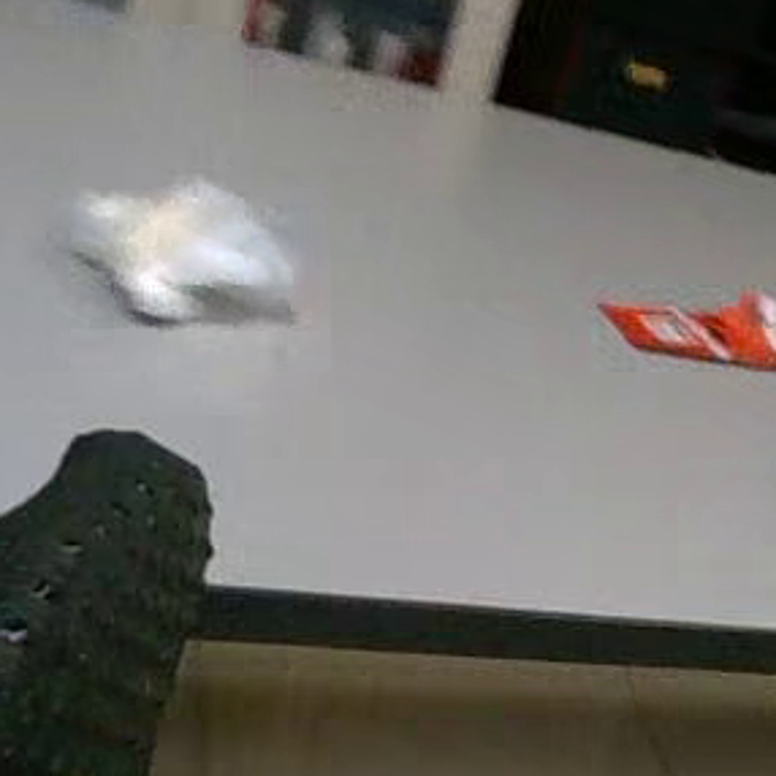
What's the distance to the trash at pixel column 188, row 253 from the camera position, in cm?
36 centimeters

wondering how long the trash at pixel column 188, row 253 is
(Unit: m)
0.07 meters

